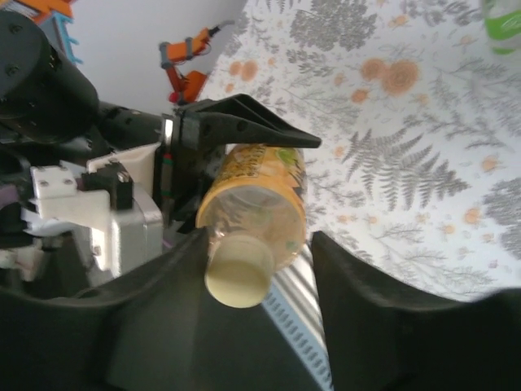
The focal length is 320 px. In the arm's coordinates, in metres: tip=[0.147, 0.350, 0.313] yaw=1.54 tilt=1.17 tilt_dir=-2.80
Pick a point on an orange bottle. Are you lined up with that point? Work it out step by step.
Orange bottle: pixel (259, 191)
Spot straight below the gripper: (258, 235)
Error right in the picture ≈ -0.009 m
Error up in the picture ≈ 0.023 m
Picture right, in the arm's axes = (cos(yaw), sin(yaw)) = (cos(1.54), sin(1.54)) = (0.031, 1.000)
Picture up, in the arm's axes = (-sin(yaw), cos(yaw)) = (-1.000, 0.031)
Move = error right × picture right + error up × picture up = -0.009 × (0.031, 1.000) + 0.023 × (-1.000, 0.031) = (-0.023, -0.008) m
Target = tip + move = (0.147, 0.350) + (-0.023, -0.008) = (0.124, 0.342) m
Distance to move = √((-0.023)² + (-0.008)²) = 0.024 m
Lined up (within 0.02 m)? 0.024 ≥ 0.02, so no
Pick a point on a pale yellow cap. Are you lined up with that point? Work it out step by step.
Pale yellow cap: pixel (238, 279)
Spot straight below the gripper: (258, 235)
Error right in the picture ≈ -0.004 m
Error up in the picture ≈ -0.020 m
Picture right, in the arm's axes = (cos(yaw), sin(yaw)) = (cos(1.54), sin(1.54)) = (0.031, 1.000)
Picture up, in the arm's axes = (-sin(yaw), cos(yaw)) = (-1.000, 0.031)
Move = error right × picture right + error up × picture up = -0.004 × (0.031, 1.000) + (-0.020) × (-1.000, 0.031) = (0.020, -0.005) m
Target = tip + move = (0.147, 0.350) + (0.020, -0.005) = (0.167, 0.345) m
Distance to move = √(0.020² + (-0.005)²) = 0.021 m
Lined up (within 0.02 m)? 0.021 ≥ 0.02, so no
